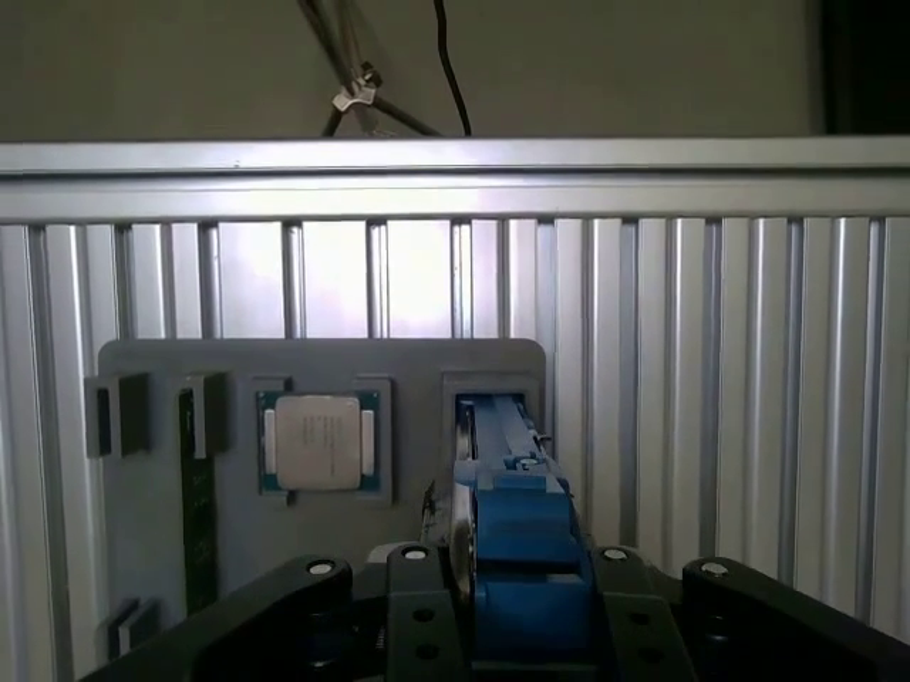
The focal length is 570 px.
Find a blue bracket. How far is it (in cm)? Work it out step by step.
Location: (535, 576)
Edge pixels: (475, 529), (577, 517)
Span in the image = √((577 - 475)² + (529 - 517)²) = 103 px
Actual span ≈ 2.1 cm
Depth = focal length · actual span / span in the image = 570 · 2.1 / 103 = 11.6 cm
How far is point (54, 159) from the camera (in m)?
0.261
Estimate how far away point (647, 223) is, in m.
0.275
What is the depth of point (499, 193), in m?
0.269
